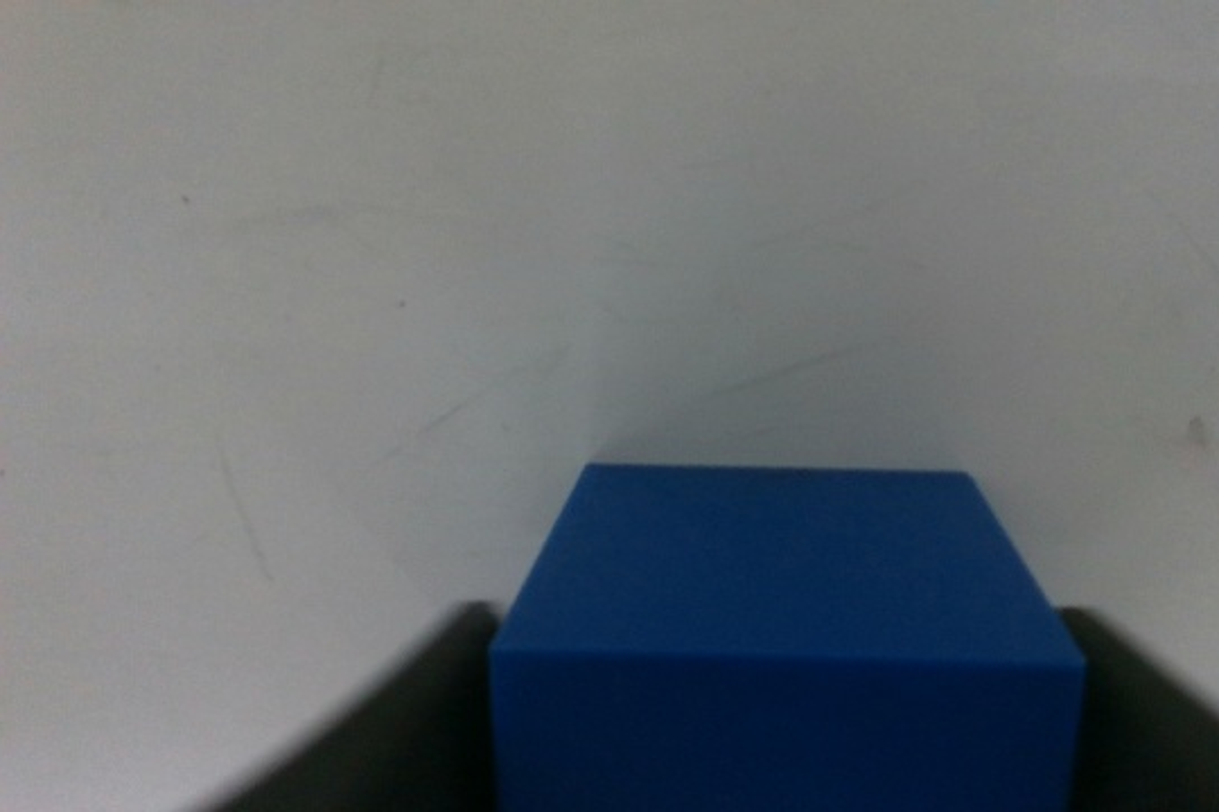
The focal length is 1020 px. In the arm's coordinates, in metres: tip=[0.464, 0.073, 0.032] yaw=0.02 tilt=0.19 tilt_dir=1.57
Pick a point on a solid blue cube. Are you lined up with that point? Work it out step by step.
Solid blue cube: at (782, 646)
Where the gripper would land: (768, 686)
Error right in the picture: about -0.001 m
Error up in the picture: about 0.015 m
Picture right, in the arm's axes = (cos(yaw), sin(yaw)) = (cos(0.02), sin(0.02)) = (1.000, 0.020)
Picture up, in the arm's axes = (-sin(yaw), cos(yaw)) = (-0.020, 1.000)
Move = error right * picture right + error up * picture up = -0.001 * (1.000, 0.020) + 0.015 * (-0.020, 1.000) = (-0.001, 0.015) m
New position = tip + move = (0.464, 0.073) + (-0.001, 0.015) = (0.463, 0.088) m
Length of the move = sqrt((-0.001)^2 + 0.015^2) = 0.015 m
Lined up (within 0.02 m)? 0.015 < 0.02, so yes
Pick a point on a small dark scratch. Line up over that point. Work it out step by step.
Small dark scratch: at (247, 519)
Where the gripper would land: (768, 686)
Error right in the picture: about -0.072 m
Error up in the picture: about 0.014 m
Picture right, in the arm's axes = (cos(yaw), sin(yaw)) = (cos(0.02), sin(0.02)) = (1.000, 0.020)
Picture up, in the arm's axes = (-sin(yaw), cos(yaw)) = (-0.020, 1.000)
Move = error right * picture right + error up * picture up = -0.072 * (1.000, 0.020) + 0.014 * (-0.020, 1.000) = (-0.072, 0.013) m
New position = tip + move = (0.464, 0.073) + (-0.072, 0.013) = (0.392, 0.086) m
Length of the move = sqrt((-0.072)^2 + 0.013^2) = 0.073 m
Lined up before the move (within 0.02 m)? 0.073 >= 0.02, so no
